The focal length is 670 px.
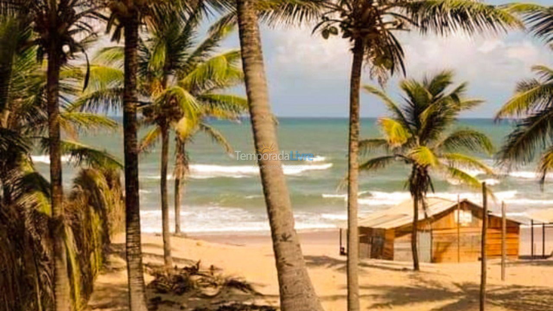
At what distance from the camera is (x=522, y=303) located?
13.1m

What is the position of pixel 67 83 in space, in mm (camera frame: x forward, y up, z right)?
(10531, 1145, -3311)

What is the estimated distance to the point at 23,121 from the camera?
9914 mm

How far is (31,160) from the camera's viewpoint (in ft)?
29.0

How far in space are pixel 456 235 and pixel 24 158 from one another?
1564 centimetres

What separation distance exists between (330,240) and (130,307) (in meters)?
21.7

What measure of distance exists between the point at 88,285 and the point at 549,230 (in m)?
26.9

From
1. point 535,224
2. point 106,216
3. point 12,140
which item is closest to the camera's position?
point 12,140

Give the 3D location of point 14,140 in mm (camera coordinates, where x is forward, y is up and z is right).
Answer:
(7695, 172, -3024)

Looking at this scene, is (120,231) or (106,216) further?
(120,231)

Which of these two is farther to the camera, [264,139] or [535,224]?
[535,224]

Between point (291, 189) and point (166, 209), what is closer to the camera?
point (166, 209)

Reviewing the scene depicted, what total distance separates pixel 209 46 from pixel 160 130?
2293mm

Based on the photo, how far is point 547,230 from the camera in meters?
32.6

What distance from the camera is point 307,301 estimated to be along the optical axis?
5949 mm

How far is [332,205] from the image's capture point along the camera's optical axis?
40.9m

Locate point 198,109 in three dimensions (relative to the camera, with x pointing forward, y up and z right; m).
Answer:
(10.72, 0.74, -1.25)

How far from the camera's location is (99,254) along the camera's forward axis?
44.4 feet

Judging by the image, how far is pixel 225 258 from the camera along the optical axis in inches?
680

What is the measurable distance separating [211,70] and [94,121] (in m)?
4.16

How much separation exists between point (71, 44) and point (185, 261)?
9.21 m

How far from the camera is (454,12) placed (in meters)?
9.25

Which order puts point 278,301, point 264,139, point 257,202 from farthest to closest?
point 257,202
point 278,301
point 264,139
